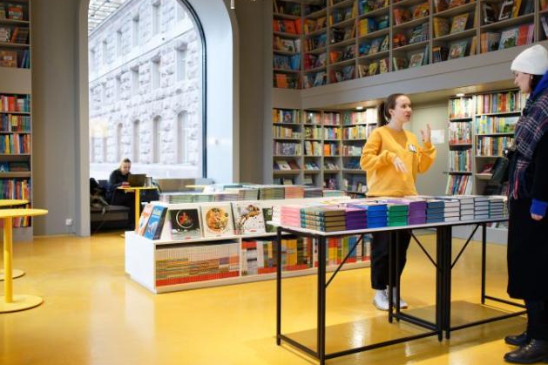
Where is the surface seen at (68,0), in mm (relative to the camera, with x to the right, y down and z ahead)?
(-3151, -2791, 8492)

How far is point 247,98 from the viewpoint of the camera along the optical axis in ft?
33.6

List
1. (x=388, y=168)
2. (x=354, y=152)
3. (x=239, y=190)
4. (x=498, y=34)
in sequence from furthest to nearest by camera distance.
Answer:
(x=354, y=152), (x=498, y=34), (x=239, y=190), (x=388, y=168)

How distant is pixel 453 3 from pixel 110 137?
46.3 ft

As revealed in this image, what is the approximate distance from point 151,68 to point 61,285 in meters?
10.7

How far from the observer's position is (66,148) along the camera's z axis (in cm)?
855

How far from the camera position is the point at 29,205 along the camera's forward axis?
819cm

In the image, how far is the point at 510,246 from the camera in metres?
3.44

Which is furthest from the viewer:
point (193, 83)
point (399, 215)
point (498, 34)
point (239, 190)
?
point (193, 83)

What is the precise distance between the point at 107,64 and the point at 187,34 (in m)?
7.76

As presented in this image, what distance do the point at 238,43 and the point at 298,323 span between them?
22.8 ft

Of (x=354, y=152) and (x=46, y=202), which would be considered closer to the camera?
(x=46, y=202)

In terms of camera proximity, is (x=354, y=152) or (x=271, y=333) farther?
(x=354, y=152)

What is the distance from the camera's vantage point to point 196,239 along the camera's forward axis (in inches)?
205

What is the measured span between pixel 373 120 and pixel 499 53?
121 inches

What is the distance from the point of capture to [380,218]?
352cm

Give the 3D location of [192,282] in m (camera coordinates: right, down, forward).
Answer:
(-0.75, 0.92, 5.17)

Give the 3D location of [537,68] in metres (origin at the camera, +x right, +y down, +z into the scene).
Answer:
(1.55, -0.67, 3.36)

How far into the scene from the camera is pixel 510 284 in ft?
11.1

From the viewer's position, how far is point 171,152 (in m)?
14.2

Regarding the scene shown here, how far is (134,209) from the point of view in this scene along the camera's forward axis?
9.16 metres

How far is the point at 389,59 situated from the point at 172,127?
6639mm
